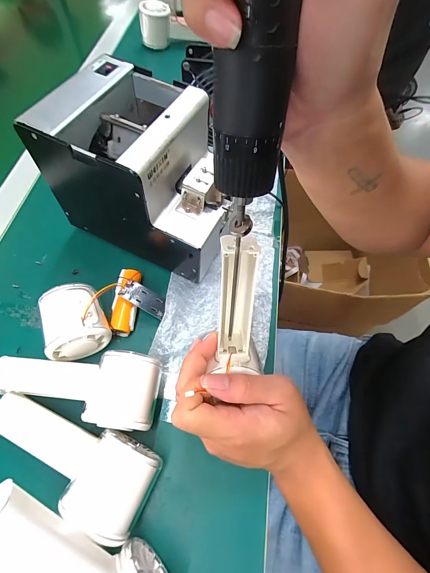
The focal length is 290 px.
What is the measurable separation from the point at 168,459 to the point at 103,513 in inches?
2.68

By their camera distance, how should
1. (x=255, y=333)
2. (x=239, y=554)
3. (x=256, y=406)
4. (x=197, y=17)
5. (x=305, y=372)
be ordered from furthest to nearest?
1. (x=305, y=372)
2. (x=255, y=333)
3. (x=239, y=554)
4. (x=256, y=406)
5. (x=197, y=17)

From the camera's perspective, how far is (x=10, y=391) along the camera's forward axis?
261 mm

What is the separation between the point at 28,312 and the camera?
0.319 m

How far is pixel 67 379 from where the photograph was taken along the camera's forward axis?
0.267 meters

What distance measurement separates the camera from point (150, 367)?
0.260 m

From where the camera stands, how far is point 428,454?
27.0 cm

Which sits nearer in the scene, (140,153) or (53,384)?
(140,153)

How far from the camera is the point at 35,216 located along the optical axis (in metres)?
0.364

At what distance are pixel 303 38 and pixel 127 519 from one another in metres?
0.299

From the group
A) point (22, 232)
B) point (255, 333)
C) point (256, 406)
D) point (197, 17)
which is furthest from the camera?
point (22, 232)

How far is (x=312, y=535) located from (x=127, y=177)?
323mm

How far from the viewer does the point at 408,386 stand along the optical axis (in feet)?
1.061

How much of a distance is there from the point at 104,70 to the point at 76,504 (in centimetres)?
37.3

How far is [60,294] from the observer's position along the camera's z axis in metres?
0.274

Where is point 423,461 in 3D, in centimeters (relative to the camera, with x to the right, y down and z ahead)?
(19.3, 16.2, 27.4)

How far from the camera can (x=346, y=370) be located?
448 millimetres

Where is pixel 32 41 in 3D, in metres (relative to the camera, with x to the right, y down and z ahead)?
(-0.863, -1.162, 1.340)

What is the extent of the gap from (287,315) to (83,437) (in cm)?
68.8

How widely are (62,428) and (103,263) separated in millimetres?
184

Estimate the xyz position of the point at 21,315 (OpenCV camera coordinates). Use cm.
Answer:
(-21.3, 3.2, 31.8)

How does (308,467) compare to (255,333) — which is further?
(255,333)

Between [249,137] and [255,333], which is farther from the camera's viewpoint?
[255,333]
